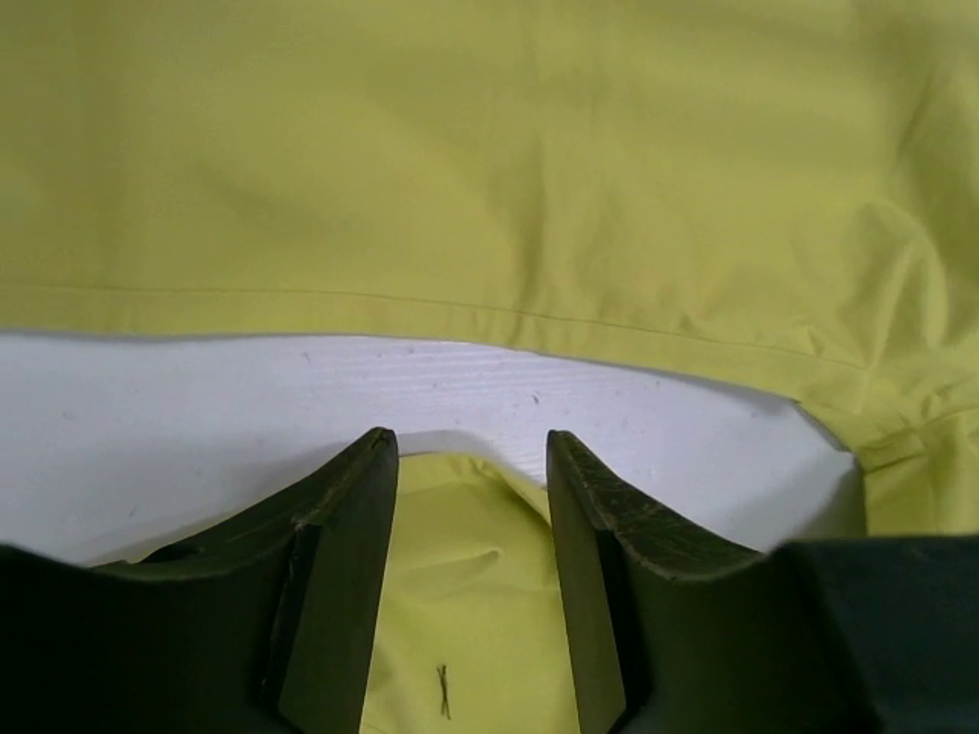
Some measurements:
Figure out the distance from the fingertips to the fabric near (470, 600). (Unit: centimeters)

I'd put it at 16.7 centimeters.

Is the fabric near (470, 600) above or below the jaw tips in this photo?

In the photo, the fabric near (470, 600) is below the jaw tips.

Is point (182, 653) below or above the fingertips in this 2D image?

In the 2D image, point (182, 653) is below the fingertips.

